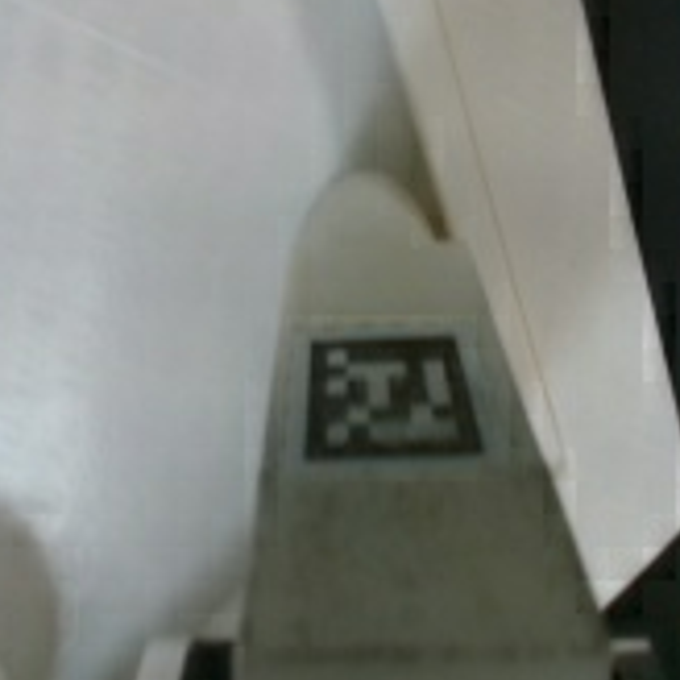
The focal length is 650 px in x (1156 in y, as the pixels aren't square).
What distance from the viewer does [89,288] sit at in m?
0.137

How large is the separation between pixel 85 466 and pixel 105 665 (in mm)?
29

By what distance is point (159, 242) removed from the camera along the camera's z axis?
136mm

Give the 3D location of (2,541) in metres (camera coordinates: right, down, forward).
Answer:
(-0.075, 0.025, 0.148)

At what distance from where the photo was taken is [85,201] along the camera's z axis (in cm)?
13.4

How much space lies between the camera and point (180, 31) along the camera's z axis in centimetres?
12.8

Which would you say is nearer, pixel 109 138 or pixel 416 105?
pixel 416 105

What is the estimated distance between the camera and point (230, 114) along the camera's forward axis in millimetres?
132

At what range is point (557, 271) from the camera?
11.4cm

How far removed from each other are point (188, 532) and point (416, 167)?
6.9 cm

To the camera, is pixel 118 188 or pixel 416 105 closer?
pixel 416 105

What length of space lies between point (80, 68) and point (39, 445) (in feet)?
0.156

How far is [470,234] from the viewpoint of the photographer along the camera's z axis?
0.112 meters

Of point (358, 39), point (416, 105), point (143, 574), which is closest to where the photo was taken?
point (416, 105)

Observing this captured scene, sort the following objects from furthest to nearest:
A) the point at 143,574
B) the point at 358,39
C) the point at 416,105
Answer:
the point at 143,574 → the point at 358,39 → the point at 416,105

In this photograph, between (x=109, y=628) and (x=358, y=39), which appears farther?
(x=109, y=628)

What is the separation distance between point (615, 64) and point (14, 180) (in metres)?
0.122

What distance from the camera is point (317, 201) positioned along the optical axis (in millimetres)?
134

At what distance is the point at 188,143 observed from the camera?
0.434 feet

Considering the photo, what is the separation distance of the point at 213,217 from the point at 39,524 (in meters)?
0.057

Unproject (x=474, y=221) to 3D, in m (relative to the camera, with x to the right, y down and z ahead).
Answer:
(0.023, -0.011, 0.111)

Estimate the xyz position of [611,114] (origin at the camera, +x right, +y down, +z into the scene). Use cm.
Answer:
(5.7, -2.7, 13.6)

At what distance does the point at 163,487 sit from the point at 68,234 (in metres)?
0.037
